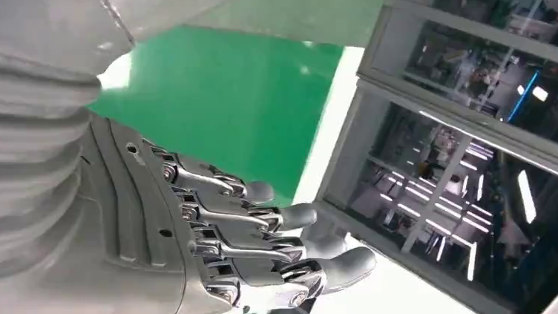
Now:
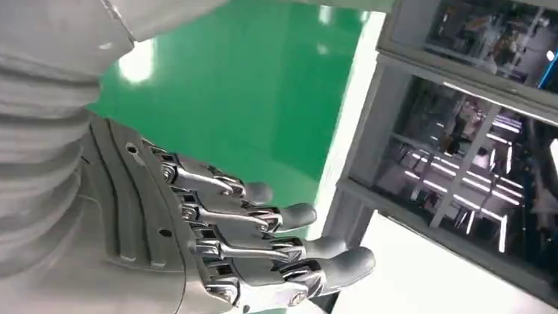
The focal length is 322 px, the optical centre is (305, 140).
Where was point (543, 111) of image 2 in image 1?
[512, 145]
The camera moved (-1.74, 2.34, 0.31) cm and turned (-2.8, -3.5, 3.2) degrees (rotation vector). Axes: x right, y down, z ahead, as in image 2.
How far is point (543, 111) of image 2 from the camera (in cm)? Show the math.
Same point in image 1: (512, 145)
Lens distortion: small
Corrected for the turn = (512, 145) rotated by (2.8, 3.5, -3.2) degrees = (541, 116)
Shift in y = 116 − 111 = 5 px, too small to triangulate
Depth ≈ 179.0 cm
